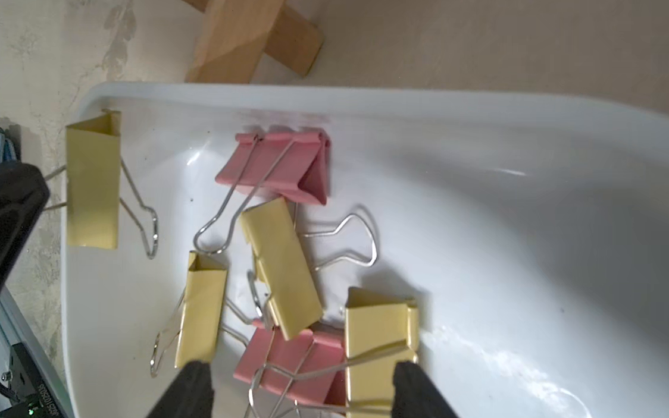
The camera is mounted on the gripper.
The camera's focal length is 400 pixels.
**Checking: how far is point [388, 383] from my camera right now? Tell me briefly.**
Point [388, 383] has a depth from the camera of 6.0 in.

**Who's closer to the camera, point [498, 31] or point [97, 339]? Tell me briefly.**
For point [498, 31] versus point [97, 339], closer to the camera is point [498, 31].

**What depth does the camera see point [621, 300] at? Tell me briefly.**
From the lens, point [621, 300] is about 4.8 in away.

